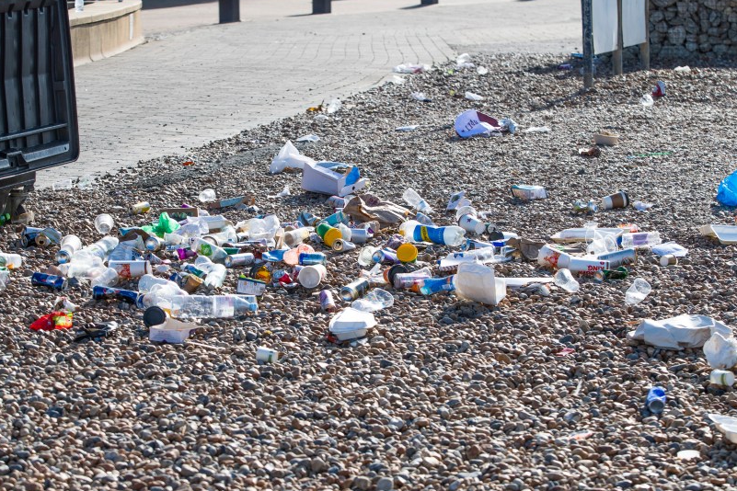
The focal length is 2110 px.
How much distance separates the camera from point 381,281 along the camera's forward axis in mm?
10064

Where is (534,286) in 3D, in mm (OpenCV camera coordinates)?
(764, 189, 9752)

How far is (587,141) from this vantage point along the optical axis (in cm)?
1658

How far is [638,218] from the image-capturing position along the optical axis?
1221 cm

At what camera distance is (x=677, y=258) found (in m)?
10.6

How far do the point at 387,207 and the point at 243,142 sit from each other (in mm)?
4538

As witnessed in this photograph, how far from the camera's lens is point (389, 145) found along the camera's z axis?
16.3 meters

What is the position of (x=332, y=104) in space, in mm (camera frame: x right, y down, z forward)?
(-336, -1323, 19793)

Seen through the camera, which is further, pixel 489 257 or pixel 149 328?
pixel 489 257

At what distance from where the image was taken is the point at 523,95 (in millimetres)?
21049

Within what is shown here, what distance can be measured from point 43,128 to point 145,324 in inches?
132

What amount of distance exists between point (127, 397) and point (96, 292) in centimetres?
214

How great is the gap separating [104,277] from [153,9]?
3311cm

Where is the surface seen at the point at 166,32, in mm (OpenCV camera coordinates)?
(-3200, -3368, 33366)

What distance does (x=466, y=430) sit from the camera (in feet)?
22.9

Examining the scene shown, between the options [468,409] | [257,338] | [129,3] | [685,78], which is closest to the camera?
[468,409]

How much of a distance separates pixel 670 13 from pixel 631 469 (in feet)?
66.5

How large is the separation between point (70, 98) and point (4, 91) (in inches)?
31.3

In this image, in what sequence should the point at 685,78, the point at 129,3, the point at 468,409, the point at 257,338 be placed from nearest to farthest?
the point at 468,409
the point at 257,338
the point at 685,78
the point at 129,3

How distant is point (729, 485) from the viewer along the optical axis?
20.4ft

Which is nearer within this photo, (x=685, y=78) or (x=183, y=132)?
(x=183, y=132)

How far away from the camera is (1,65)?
447 inches

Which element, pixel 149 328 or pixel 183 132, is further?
pixel 183 132
